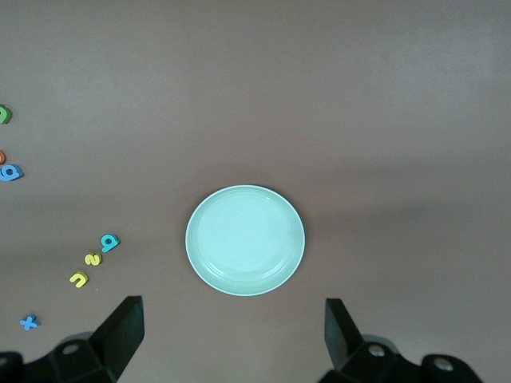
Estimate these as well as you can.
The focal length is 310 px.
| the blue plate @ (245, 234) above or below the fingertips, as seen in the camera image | above |
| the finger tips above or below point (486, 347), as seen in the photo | above |
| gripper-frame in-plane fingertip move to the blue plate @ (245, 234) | left 0.6 centimetres, down 5.5 centimetres |
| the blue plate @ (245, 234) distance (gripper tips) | 36.8 centimetres |
